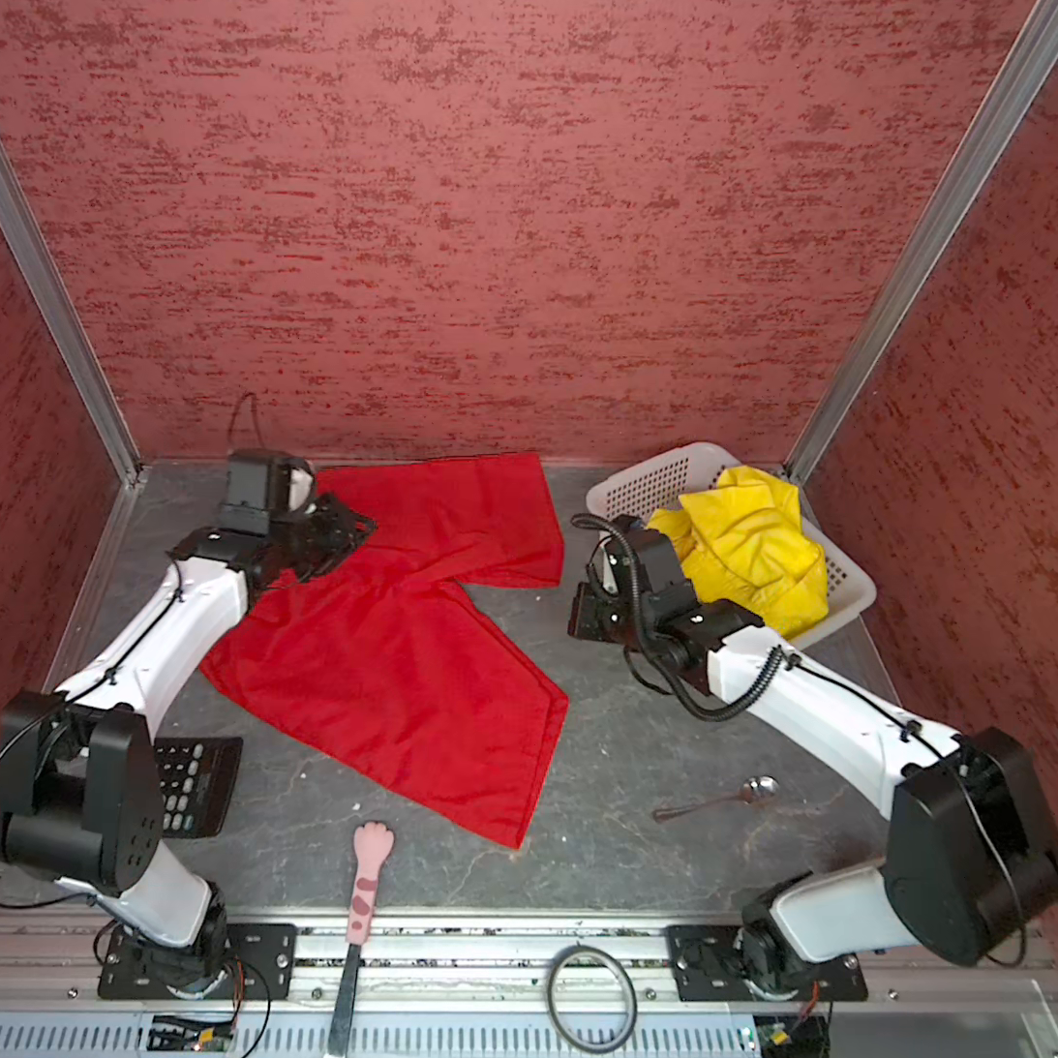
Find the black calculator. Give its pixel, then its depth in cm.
(203, 768), 86.3 cm
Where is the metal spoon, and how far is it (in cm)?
(764, 786), 85.8 cm
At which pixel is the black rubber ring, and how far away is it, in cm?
(629, 988), 72.8 cm
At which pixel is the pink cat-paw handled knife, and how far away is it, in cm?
(373, 842), 81.3 cm
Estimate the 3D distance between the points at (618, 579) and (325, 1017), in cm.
53.4
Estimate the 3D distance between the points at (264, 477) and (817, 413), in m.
0.97
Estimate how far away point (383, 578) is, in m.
1.07
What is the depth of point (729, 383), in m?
1.14
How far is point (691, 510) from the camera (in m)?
1.03
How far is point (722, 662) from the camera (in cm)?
59.5
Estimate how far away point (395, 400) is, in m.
1.16
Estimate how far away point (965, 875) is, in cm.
42.9
